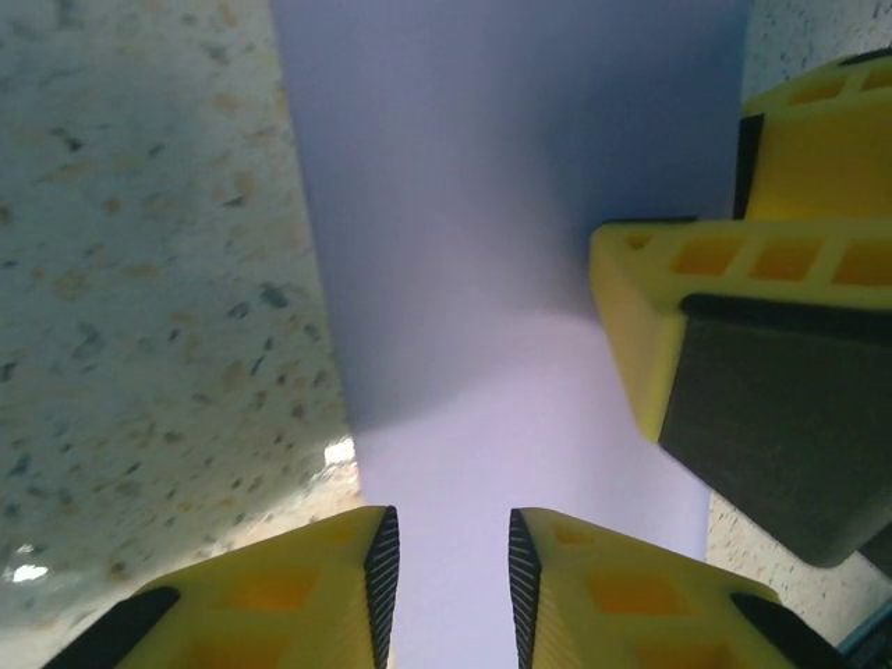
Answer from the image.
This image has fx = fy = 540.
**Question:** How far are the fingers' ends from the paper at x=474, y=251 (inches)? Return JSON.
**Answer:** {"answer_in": 2.1}

